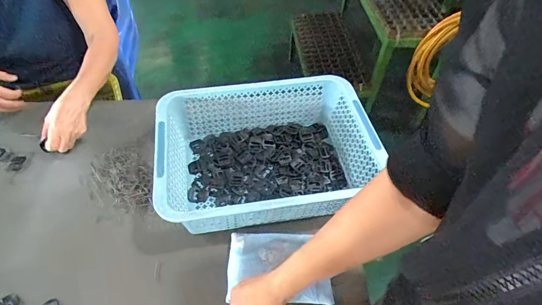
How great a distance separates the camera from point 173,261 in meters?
0.566

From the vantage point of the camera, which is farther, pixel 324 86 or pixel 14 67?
pixel 14 67

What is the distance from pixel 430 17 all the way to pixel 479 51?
1335 mm

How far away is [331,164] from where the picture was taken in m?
0.711

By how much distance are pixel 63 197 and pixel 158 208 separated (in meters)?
0.274

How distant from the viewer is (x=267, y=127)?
77.1 cm

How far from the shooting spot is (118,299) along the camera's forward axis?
53.7cm

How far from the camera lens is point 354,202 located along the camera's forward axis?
384 mm

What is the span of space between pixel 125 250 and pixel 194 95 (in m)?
0.320

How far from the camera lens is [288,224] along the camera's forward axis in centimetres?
62.8

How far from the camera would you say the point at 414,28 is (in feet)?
4.428

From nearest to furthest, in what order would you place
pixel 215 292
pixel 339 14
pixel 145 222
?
pixel 215 292 → pixel 145 222 → pixel 339 14

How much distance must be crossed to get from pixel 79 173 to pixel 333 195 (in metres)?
0.511

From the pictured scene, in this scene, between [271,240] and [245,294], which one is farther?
[271,240]

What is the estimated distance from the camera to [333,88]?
73.0cm

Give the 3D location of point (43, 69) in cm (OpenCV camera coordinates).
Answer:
(-60.5, -22.1, 87.3)

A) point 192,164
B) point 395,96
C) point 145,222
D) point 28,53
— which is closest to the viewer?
point 145,222

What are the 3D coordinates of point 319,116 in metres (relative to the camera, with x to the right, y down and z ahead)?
(0.110, -0.081, 0.782)

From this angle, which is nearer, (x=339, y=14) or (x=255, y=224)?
(x=255, y=224)

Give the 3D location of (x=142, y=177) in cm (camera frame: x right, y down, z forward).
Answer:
(-26.1, 5.2, 67.9)

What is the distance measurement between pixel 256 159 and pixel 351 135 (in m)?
0.197

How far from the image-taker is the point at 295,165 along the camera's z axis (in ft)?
2.313

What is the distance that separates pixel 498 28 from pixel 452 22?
1240 mm
